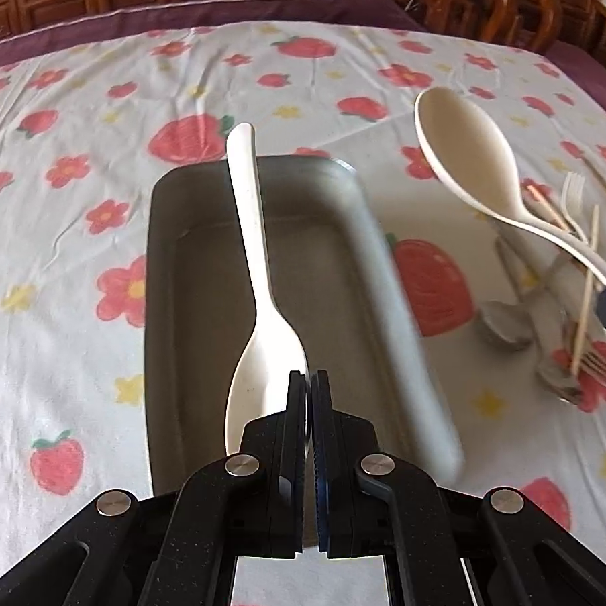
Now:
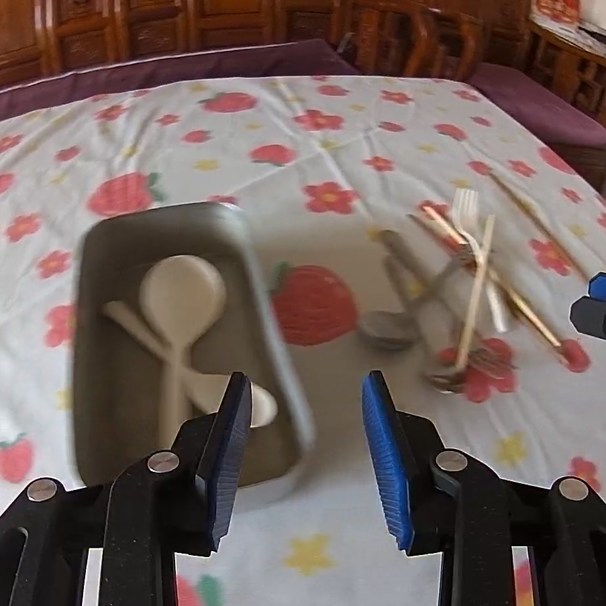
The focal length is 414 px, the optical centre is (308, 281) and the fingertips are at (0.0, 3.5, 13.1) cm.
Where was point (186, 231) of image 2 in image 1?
[278, 188]
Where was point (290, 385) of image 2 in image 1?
[417, 382]
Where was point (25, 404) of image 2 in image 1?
[70, 392]
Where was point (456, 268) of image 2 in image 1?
[565, 260]
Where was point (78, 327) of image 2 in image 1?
[145, 297]
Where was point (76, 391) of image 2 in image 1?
[146, 380]
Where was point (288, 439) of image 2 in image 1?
[405, 448]
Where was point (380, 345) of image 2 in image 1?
[498, 341]
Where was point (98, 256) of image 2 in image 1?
[170, 209]
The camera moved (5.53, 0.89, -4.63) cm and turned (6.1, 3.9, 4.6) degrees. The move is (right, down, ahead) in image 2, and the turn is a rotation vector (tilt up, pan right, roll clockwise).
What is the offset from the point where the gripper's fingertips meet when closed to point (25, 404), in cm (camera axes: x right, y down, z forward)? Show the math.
Same point in image 1: (70, 392)
Lens distortion: too large to triangulate
Depth by eye: about 22.7 cm
Right of the camera: about -19.5 cm
Down from the camera: about 8.5 cm
From the fingertips = (right, down, depth) - fingertips = (-19.5, 8.5, 22.7) - (0.0, 3.5, 13.1) = (-19.5, 5.0, 9.6) cm
Between the fingers? no
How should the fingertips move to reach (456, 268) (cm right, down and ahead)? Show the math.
Same point in image 1: (565, 260)
Lens distortion: too large to triangulate
Depth by eye: about 35.2 cm
Right of the camera: about 13.2 cm
Down from the camera: about -1.1 cm
From the fingertips = (right, down, depth) - fingertips = (13.2, -1.1, 35.2) - (0.0, 3.5, 13.1) = (13.2, -4.6, 22.1) cm
Between the fingers? no
